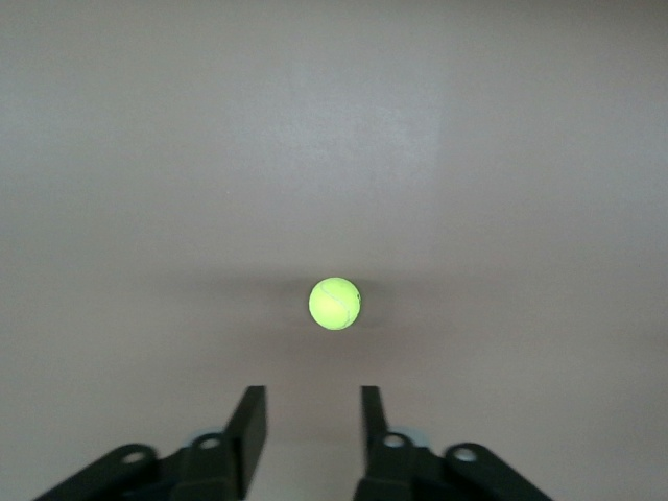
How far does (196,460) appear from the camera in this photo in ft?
0.360

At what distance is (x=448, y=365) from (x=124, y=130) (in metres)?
0.531

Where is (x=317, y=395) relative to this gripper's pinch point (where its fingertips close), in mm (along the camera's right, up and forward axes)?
(-17, -137, 410)

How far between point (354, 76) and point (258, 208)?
8.05 inches

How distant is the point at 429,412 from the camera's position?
57.7cm

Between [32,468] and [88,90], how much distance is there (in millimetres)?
548

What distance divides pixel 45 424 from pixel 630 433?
84.8cm

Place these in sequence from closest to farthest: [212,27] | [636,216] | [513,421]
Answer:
[212,27]
[636,216]
[513,421]

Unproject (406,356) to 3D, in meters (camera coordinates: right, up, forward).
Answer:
(0.096, -0.141, 0.563)

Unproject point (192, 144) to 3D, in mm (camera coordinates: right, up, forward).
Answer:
(-185, 141, 515)

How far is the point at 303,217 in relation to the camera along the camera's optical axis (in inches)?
20.90

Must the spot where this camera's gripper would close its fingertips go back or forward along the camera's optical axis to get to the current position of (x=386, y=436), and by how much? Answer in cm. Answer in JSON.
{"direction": "back", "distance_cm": 4.7}

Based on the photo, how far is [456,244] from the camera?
0.535 m

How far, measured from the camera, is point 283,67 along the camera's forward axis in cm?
49.7

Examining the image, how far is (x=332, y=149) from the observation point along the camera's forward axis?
0.515m

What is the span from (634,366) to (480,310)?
0.236 m

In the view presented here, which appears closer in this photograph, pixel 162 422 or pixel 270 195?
pixel 270 195

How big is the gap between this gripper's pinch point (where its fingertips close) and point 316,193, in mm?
388

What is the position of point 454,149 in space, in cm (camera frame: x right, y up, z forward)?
(14.9, 13.4, 51.3)

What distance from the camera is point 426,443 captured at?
588 mm

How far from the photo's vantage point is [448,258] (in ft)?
1.766

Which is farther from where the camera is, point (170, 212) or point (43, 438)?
point (43, 438)

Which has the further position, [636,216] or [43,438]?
[43,438]

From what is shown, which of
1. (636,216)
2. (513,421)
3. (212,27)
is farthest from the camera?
(513,421)

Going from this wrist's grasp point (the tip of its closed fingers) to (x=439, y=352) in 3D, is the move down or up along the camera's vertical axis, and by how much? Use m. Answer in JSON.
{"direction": "down", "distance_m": 0.073}

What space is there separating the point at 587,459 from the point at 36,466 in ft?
2.656

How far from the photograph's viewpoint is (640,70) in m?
0.495
